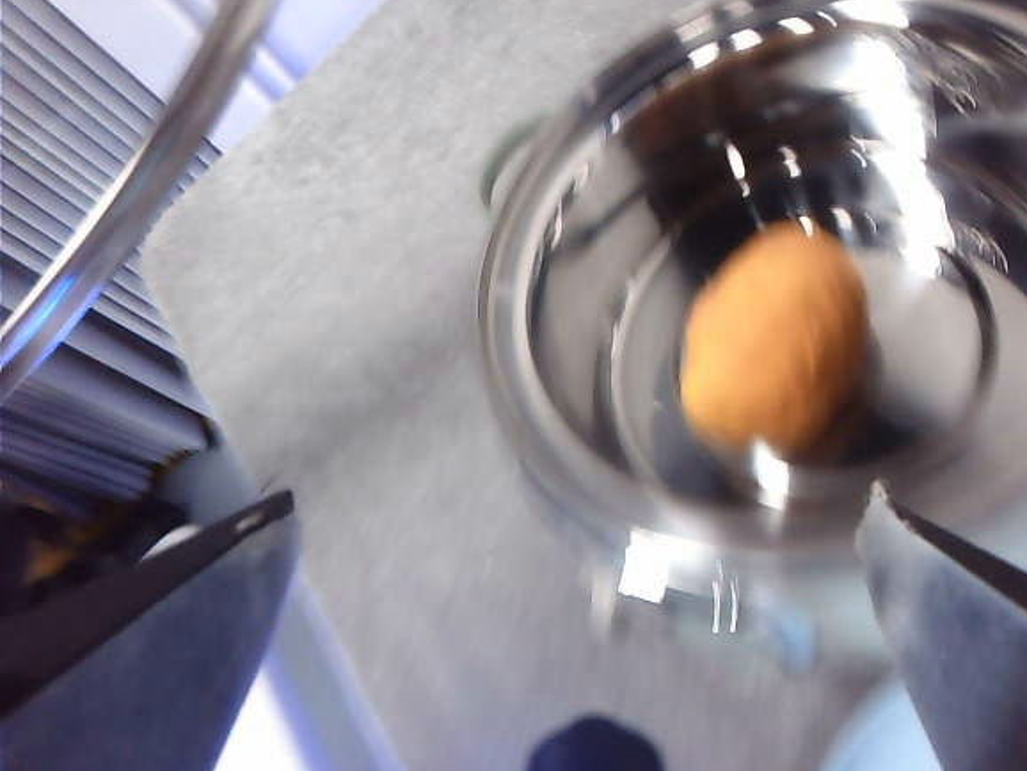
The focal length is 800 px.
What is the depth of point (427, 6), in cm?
68.7
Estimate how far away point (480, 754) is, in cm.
37.1
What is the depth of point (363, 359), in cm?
52.2
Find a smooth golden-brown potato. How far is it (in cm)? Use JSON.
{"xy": [775, 347], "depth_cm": 28.5}
